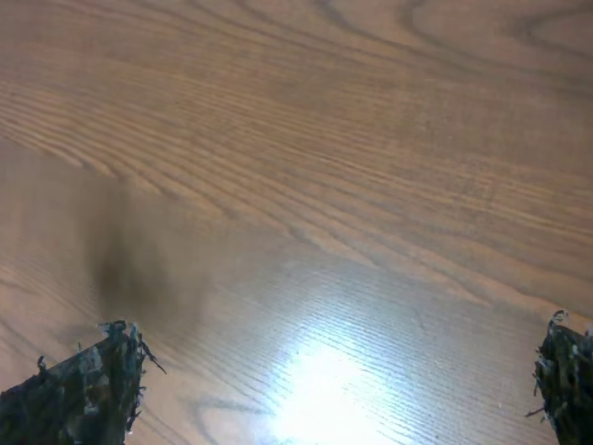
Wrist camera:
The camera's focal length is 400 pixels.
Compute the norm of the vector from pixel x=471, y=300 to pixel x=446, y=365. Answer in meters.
0.064 m

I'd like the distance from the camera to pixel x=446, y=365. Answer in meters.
0.357 m

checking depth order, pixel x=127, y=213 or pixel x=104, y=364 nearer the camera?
Pixel x=104, y=364

